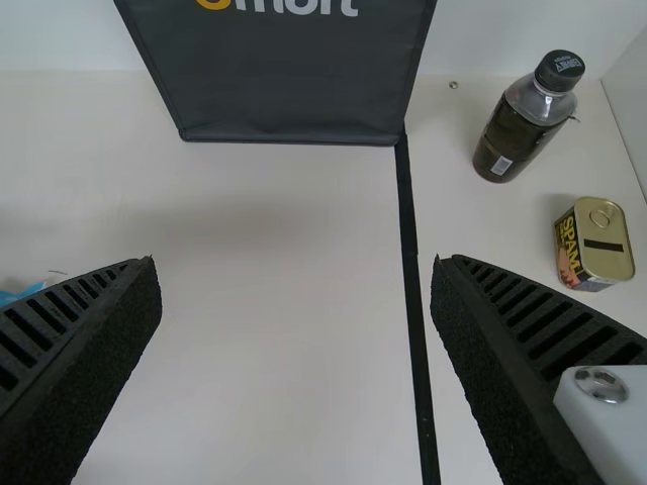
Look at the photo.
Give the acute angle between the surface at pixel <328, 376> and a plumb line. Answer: 90 deg.
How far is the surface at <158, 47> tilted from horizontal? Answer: 89 deg.
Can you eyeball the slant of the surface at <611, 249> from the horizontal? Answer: 0 deg.
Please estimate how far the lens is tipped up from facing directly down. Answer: 25 deg.
